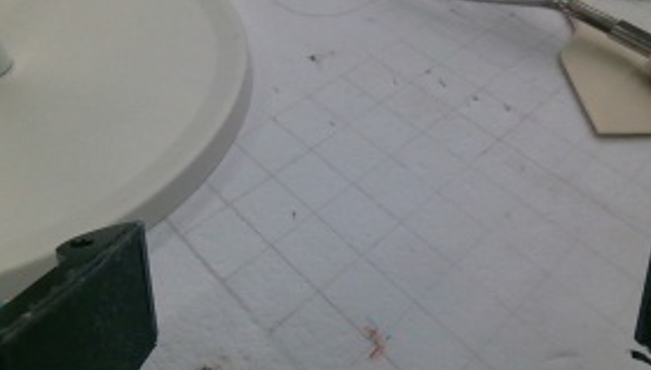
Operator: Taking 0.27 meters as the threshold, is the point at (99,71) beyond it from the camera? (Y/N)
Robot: N
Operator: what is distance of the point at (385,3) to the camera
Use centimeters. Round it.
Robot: about 26 centimeters
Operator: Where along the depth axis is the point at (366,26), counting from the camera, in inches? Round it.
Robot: about 10 inches
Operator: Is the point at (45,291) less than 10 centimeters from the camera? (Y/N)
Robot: Y
